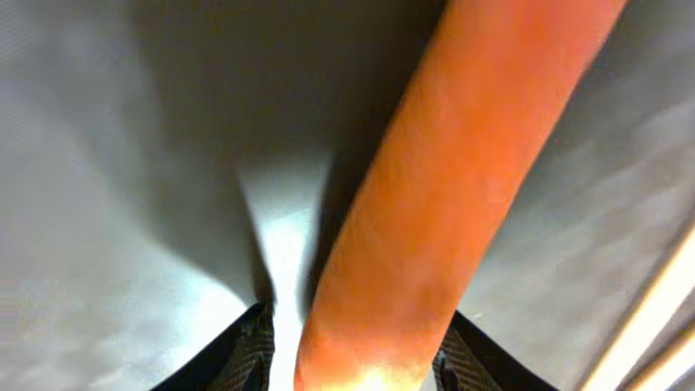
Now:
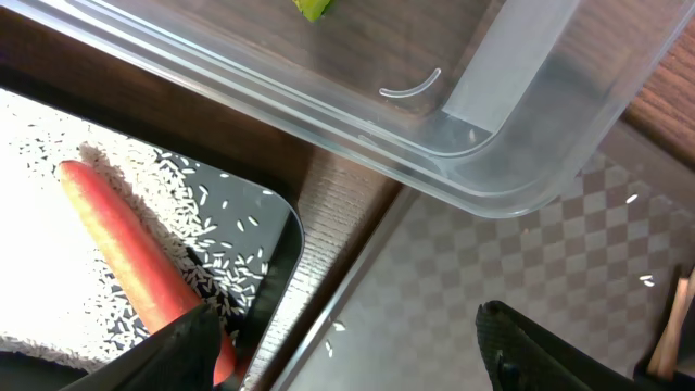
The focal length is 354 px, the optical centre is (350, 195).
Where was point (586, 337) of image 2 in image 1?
[596, 198]
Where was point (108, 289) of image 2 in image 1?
out of view
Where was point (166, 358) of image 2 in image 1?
on the gripper
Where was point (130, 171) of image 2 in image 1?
out of view
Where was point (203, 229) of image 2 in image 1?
out of view
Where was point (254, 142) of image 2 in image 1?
out of view
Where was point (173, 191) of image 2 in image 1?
out of view
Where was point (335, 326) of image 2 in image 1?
out of view
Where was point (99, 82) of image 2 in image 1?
out of view
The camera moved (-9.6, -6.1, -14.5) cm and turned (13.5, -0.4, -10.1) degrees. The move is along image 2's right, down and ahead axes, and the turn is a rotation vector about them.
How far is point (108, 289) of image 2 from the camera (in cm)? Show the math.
In image 1: out of view, so can't triangulate
Depth by eye ≈ 20.1 cm
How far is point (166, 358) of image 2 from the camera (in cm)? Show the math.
In image 1: it moves with the camera, so can't triangulate
Depth by eye ≈ 6.9 cm
